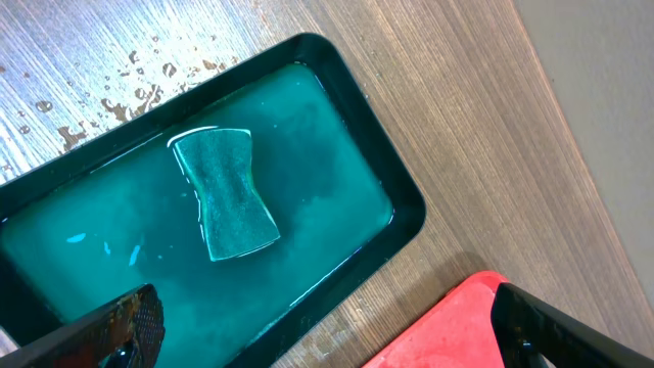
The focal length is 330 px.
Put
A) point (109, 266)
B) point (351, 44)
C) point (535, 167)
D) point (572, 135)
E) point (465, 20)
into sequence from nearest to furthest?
point (109, 266) < point (351, 44) < point (465, 20) < point (535, 167) < point (572, 135)

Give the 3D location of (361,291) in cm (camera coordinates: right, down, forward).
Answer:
(3.0, 9.7, 30.2)

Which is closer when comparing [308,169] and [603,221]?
[308,169]

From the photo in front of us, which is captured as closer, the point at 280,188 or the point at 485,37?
the point at 280,188

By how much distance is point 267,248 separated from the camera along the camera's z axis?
0.270m

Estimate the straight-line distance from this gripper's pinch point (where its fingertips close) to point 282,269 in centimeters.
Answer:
18.5

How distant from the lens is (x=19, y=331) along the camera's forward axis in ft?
0.616

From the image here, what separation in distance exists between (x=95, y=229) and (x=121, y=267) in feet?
0.103

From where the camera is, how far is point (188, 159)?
0.228 m

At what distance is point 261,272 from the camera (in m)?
0.267

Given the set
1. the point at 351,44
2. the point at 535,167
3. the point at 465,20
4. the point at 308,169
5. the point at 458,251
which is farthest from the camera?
the point at 535,167

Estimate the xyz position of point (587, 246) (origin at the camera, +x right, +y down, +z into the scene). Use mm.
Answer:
(337, 80, 427)

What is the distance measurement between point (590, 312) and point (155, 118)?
1.760 feet

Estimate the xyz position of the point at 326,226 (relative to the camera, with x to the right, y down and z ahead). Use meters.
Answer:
(-0.002, 0.036, 0.290)

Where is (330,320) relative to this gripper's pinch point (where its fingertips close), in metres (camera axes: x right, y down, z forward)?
(0.003, 0.085, 0.195)

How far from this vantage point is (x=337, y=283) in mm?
277

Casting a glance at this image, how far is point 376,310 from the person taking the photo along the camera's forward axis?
0.307 m

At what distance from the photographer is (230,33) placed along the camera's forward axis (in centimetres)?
27.3

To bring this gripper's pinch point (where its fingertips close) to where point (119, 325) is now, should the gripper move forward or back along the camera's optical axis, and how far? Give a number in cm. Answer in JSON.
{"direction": "back", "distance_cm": 1.9}

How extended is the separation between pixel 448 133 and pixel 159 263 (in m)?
0.297

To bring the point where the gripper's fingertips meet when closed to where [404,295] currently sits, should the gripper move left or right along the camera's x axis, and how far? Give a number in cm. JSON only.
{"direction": "right", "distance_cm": 7.4}

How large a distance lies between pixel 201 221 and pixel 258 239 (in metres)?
0.050

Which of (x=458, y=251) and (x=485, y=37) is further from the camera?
(x=485, y=37)

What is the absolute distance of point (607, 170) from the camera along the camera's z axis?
0.422 m

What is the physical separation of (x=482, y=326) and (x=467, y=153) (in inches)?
7.26

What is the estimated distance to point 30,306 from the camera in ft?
0.672

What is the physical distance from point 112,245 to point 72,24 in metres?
0.159
